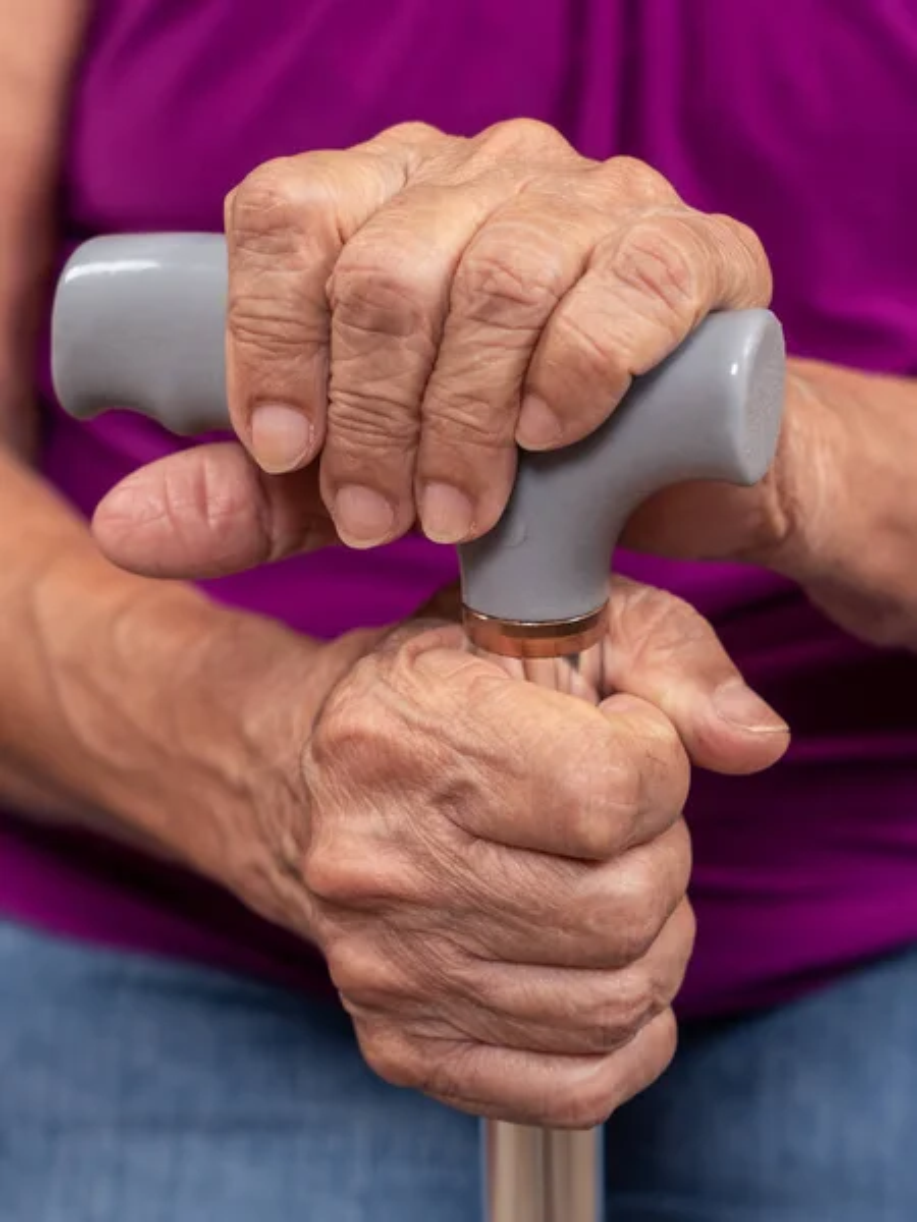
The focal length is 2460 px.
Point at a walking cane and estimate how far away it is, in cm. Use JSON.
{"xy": [508, 569], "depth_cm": 43.9}
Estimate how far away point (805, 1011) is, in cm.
58.6
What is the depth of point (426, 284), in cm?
40.4
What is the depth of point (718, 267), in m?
0.415
